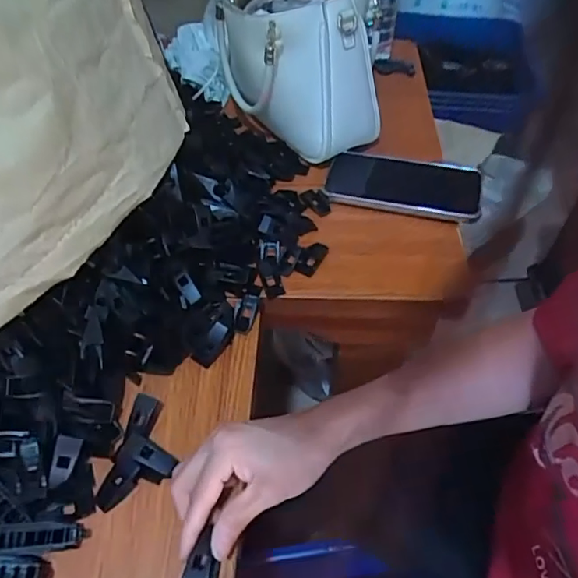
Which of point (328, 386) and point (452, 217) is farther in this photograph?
point (328, 386)

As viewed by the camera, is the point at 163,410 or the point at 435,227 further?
the point at 435,227

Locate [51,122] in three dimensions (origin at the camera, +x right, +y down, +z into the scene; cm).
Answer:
(-17.1, -12.0, 37.9)

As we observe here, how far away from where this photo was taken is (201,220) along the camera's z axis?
513 millimetres

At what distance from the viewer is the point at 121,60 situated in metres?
0.44

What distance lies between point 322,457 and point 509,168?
2.512 ft

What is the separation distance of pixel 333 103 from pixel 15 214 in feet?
1.11

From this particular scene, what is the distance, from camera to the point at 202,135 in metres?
0.59

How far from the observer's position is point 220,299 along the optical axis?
0.50 meters

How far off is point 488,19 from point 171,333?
4.488 ft

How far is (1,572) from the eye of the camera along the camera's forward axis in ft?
1.15

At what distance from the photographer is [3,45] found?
345mm

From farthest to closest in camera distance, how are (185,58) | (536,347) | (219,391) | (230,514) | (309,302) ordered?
(185,58), (309,302), (219,391), (536,347), (230,514)

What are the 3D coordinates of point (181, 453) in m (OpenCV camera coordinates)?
(-0.082, 0.125, 0.411)

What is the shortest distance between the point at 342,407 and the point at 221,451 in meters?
0.09

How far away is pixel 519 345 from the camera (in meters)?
0.40

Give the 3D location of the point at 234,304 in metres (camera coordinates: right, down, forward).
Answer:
(-0.051, 0.015, 0.493)

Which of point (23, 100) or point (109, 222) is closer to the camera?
point (23, 100)

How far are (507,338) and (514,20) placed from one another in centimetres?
132.3

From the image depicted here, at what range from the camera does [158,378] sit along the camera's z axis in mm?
454

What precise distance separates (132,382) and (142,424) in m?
0.04

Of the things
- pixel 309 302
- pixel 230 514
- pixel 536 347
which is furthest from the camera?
pixel 309 302

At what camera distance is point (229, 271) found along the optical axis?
0.50 metres
